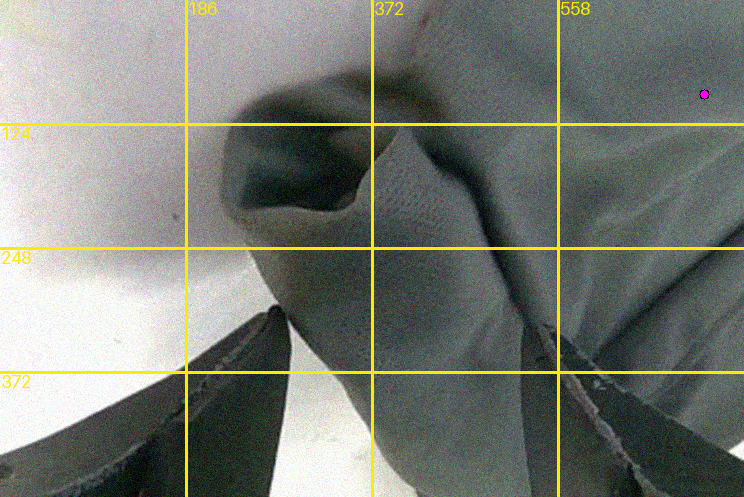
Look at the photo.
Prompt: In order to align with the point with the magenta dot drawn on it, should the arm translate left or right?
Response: right

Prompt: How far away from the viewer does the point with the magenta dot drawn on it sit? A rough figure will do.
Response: 19 centimetres

